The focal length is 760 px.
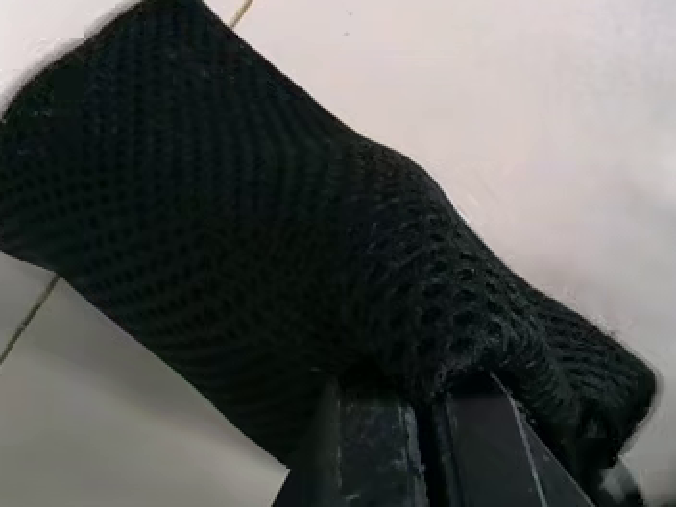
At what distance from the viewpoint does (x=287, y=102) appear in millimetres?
151

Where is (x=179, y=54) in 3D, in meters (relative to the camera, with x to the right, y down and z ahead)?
(-0.033, -0.041, 0.162)

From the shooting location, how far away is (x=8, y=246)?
173mm

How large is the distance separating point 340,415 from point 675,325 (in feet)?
0.587

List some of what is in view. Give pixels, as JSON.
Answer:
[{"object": "mesh pouch", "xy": [237, 239]}]

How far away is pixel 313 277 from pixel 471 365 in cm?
3.1

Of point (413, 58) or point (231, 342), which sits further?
point (413, 58)

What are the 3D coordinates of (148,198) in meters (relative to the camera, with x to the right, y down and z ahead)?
(-0.035, -0.010, 0.140)

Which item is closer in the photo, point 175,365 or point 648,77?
point 175,365

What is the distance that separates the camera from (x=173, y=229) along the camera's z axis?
0.134m

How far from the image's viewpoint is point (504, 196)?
0.235 metres

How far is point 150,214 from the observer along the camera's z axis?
0.455 ft

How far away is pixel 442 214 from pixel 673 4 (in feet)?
0.715

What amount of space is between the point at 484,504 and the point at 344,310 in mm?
33

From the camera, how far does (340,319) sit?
0.091 metres

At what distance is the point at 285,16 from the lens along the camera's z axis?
257 millimetres

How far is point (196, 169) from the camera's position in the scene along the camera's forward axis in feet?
0.453

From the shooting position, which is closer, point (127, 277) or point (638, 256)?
point (127, 277)
